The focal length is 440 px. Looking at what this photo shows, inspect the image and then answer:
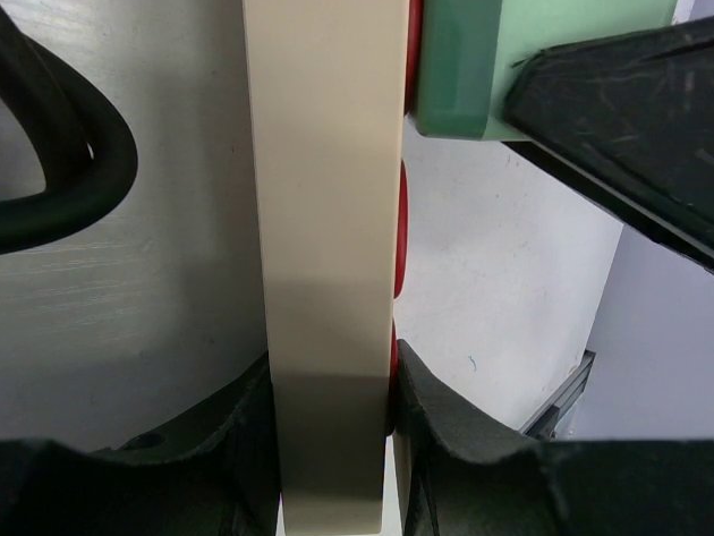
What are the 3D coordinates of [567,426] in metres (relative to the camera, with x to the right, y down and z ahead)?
(0.350, 0.264, 0.720)

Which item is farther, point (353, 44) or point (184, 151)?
point (184, 151)

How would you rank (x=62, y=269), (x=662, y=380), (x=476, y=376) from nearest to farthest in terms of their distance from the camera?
(x=62, y=269)
(x=476, y=376)
(x=662, y=380)

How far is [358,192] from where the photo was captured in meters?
0.089

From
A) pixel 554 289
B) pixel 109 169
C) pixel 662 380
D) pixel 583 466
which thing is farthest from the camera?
pixel 662 380

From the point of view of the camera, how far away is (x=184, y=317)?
11.6 cm

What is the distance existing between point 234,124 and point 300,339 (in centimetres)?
5.6

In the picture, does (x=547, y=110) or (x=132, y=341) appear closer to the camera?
(x=547, y=110)

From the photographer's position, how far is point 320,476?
0.117 meters

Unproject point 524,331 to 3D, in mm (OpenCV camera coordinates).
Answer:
(144, 55, 375)

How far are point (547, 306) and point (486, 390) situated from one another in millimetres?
126

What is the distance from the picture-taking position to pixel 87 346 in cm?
10.0

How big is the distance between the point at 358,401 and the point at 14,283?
0.251 feet

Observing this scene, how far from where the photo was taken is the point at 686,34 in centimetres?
7.0

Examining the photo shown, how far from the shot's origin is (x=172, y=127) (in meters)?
0.100

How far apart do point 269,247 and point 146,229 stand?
0.032 m

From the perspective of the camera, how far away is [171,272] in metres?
0.110

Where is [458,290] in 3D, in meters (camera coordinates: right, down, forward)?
(0.057, 0.013, 0.245)

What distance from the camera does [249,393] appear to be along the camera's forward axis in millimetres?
96

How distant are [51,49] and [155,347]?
6.8 centimetres

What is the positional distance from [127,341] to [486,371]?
0.274 m

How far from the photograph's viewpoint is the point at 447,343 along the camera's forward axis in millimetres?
255
